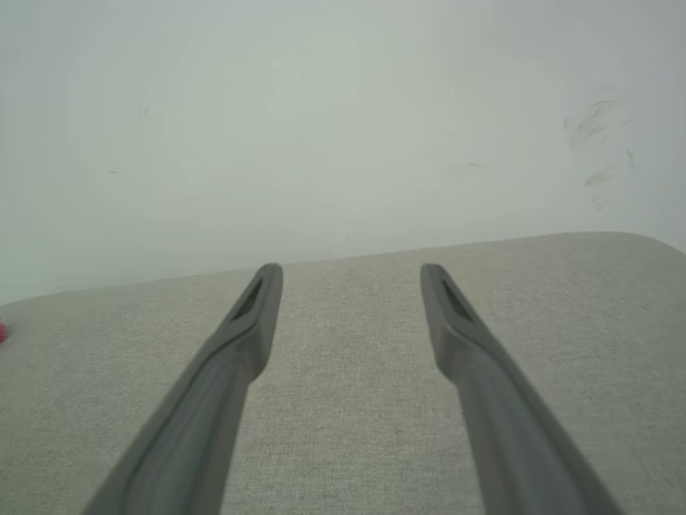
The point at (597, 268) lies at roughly 14.8 in from the camera.
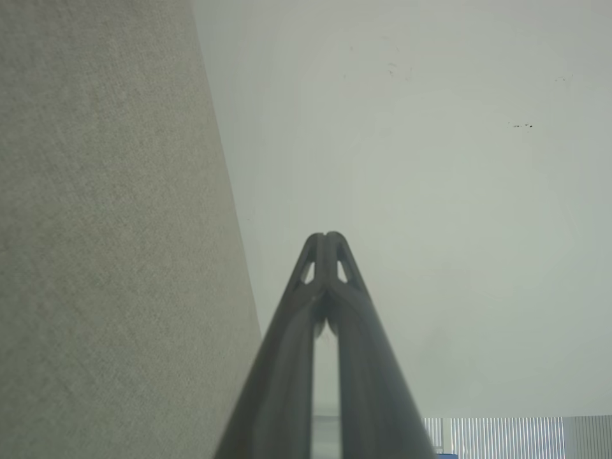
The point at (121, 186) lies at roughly 7.8 in from the camera.
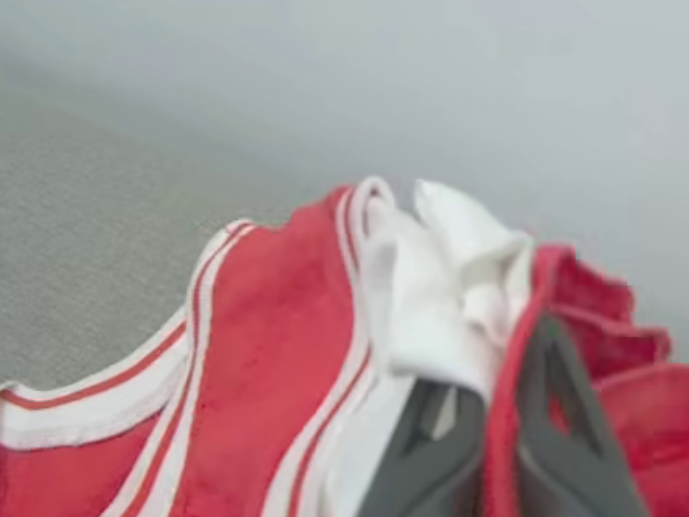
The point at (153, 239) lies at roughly 16.5 in from the camera.
